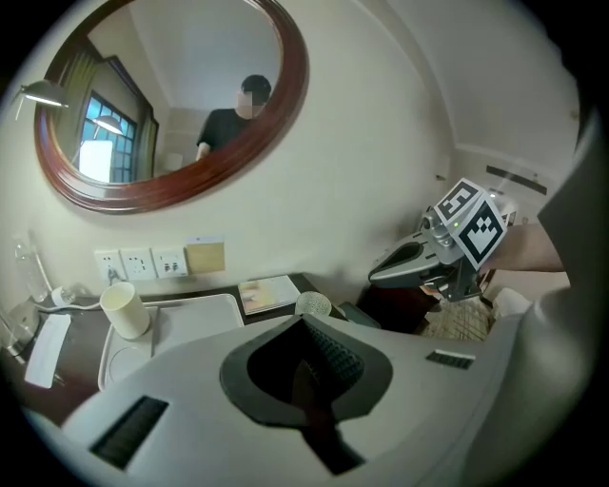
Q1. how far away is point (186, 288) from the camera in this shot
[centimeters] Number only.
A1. 35.3

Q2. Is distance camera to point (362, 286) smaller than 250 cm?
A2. yes

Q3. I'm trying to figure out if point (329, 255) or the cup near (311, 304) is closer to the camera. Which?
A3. cup near (311, 304)

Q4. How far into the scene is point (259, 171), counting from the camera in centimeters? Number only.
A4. 35.8

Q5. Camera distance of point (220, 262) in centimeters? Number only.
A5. 39.0

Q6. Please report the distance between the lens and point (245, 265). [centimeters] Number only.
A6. 44.1

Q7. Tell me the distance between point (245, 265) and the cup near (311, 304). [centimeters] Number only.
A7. 24.2

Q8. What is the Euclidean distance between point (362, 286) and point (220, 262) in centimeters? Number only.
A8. 97.1

